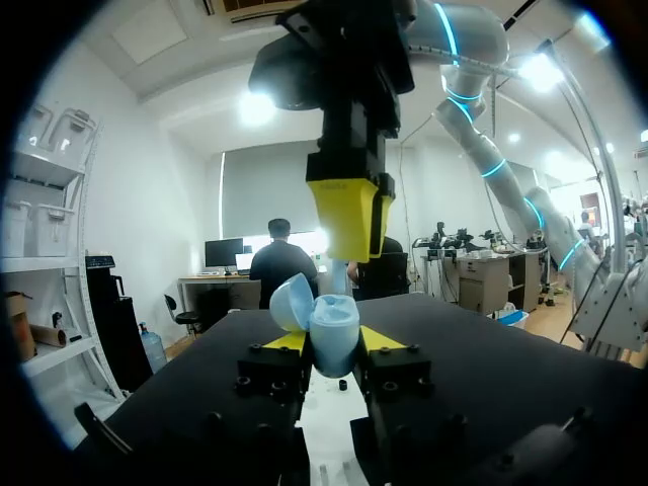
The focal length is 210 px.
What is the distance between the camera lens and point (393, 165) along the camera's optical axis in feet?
9.535

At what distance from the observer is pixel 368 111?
0.315 ft

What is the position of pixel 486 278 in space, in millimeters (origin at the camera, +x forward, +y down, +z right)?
(1372, 249, 1220)

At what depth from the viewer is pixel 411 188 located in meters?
2.913

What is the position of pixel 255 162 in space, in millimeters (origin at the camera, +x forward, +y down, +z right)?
(2703, -1206, -1103)

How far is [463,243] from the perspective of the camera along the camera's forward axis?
1806mm

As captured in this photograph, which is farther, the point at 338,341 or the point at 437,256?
the point at 437,256

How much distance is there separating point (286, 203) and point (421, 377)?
280.3 centimetres

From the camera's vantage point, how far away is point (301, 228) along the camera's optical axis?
2723mm

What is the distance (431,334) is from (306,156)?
9.346 feet

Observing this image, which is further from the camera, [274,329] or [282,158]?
[282,158]

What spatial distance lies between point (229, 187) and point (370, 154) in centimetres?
309.9

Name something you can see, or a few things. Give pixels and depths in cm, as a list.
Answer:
- lid [292, 300]: 11.0 cm
- case [330, 329]: 10.0 cm

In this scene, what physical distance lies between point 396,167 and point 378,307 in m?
2.789

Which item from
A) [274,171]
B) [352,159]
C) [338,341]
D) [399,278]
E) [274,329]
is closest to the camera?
[352,159]

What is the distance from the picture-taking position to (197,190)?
2437mm

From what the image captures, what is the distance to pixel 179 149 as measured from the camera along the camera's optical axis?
1926mm

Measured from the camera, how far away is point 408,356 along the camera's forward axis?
0.081m
